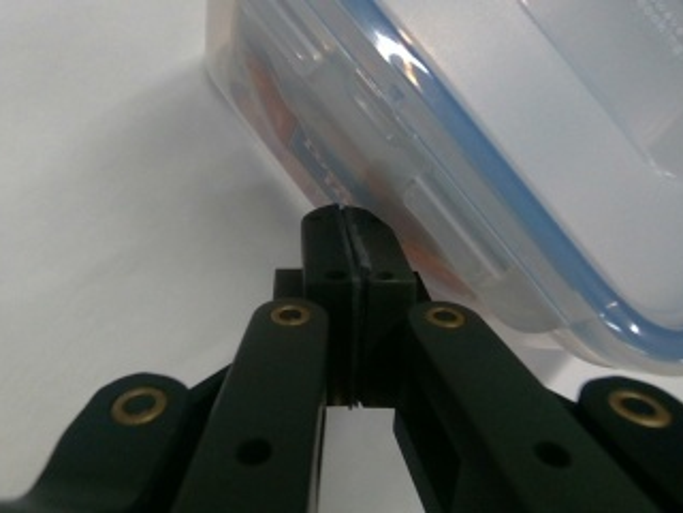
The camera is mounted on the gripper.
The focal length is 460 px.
Question: In this picture, how far from the camera is the spot at [56, 304]? No need to be exact.
Answer: around 102mm

Question: What's the distance to the spot at [387, 490] from the camera position? No need to be exact.
Answer: around 117mm

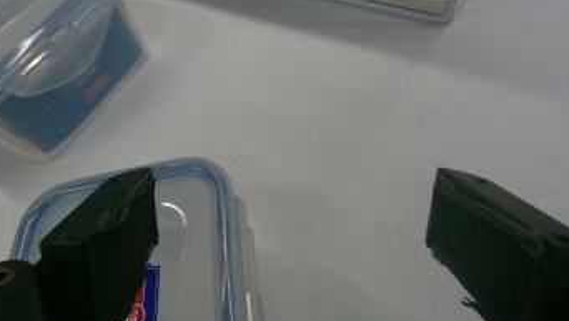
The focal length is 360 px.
Question: In this picture, how far from the camera is the spot at [69, 202]? No need to be exact.
Answer: around 144mm

Question: What's the distance to the spot at [165, 120] from the camera position? No need to be exact.
Answer: around 231mm

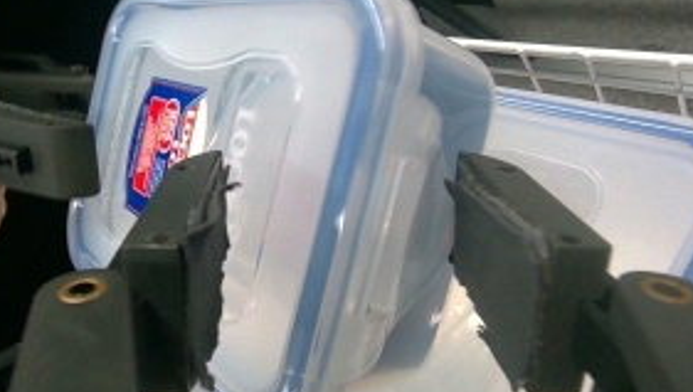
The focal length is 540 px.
Question: In this picture, how far from the camera is the spot at [657, 6]? No need to be exact.
Answer: around 1535mm

Question: What's the distance to the spot at [149, 292] from the camera position? No need to be exact.
Answer: around 68mm

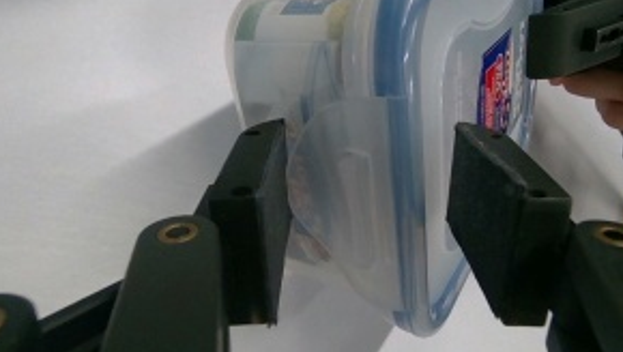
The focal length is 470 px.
Question: In this picture, how far from the camera is the spot at [523, 277]? No need to be exact.
Answer: around 80mm

Question: What's the distance to the spot at [261, 267] from the camera position? No need to be exact.
Answer: around 84mm

